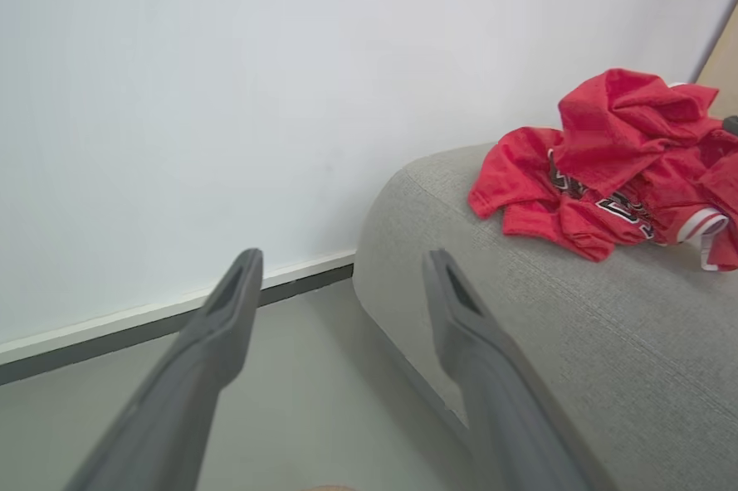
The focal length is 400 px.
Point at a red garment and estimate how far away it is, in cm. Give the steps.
Location: (650, 177)
Opposite edges: (613, 247), (626, 71)
Apparent span = √((626 - 613)² + (247 - 71)²) = 176 px
True span ≈ 17.2 cm
Depth = focal length · true span / apparent span = 400 · 17.2 / 176 = 39.1 cm
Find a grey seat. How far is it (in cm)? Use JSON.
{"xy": [701, 364], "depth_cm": 31.4}
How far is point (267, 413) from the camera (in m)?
0.571
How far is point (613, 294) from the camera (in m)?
0.365
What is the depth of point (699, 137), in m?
0.351
